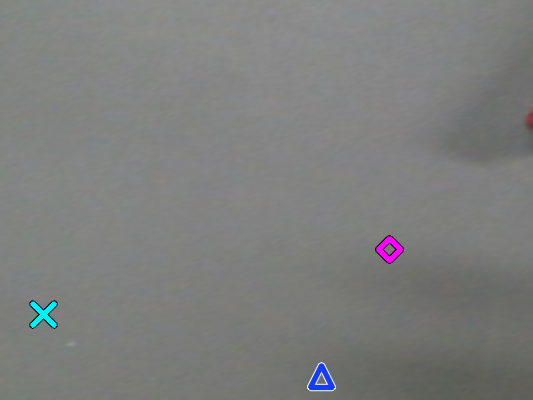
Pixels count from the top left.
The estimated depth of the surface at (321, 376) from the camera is 580 mm.
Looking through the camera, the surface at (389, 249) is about 549 mm away.
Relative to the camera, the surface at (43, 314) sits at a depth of 617 mm.
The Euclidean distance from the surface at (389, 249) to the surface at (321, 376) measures 133 mm.
